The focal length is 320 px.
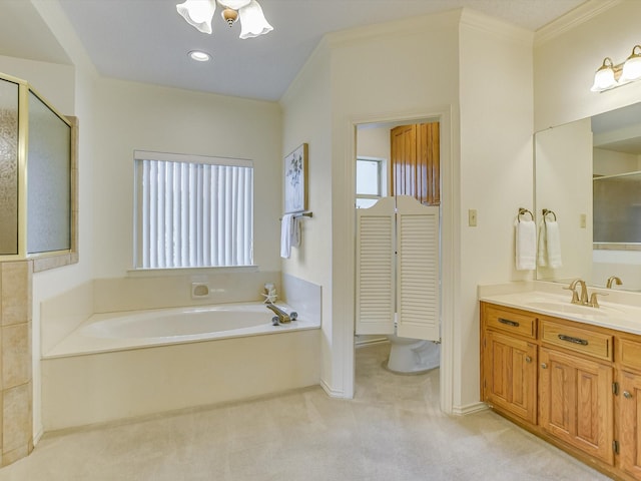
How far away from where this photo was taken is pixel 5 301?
5.46ft

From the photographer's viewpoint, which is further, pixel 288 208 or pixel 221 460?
pixel 288 208

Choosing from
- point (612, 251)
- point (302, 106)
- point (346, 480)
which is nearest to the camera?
point (346, 480)

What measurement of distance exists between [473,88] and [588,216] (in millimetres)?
1145

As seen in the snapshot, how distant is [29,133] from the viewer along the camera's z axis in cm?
182

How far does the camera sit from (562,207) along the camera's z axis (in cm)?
227

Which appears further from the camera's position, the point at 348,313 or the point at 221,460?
the point at 348,313

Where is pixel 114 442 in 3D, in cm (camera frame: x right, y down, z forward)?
(-119, 116, 187)

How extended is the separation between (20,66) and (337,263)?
2.62 m

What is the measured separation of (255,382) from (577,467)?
194 cm

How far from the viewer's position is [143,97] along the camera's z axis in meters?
3.07

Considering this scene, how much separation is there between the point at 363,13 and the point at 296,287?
2.22 m

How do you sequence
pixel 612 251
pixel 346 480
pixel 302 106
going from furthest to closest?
pixel 302 106
pixel 612 251
pixel 346 480

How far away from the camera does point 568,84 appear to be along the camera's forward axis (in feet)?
7.22

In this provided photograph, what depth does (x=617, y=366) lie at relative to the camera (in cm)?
152

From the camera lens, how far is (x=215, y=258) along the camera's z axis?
11.1 ft

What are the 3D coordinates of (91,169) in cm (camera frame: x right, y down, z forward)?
(-204, -63, 290)

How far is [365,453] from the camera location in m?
1.77

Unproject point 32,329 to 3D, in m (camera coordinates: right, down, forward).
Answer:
(-1.63, 0.50, 1.83)

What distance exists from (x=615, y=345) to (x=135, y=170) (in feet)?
12.2

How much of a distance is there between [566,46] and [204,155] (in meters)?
3.07

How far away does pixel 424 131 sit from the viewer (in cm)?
343

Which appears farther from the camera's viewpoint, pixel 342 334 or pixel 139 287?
pixel 139 287
